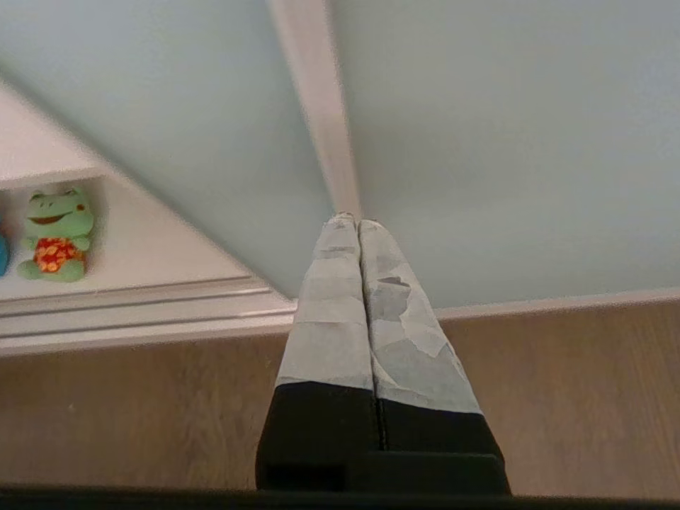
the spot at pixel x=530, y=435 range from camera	847 millimetres
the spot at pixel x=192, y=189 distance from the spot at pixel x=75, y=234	652 millimetres
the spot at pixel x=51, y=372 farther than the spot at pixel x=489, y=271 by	338 millimetres
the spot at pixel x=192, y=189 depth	335 millimetres
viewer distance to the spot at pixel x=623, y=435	839 millimetres
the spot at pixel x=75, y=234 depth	848 millimetres
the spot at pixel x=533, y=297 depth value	791 millimetres
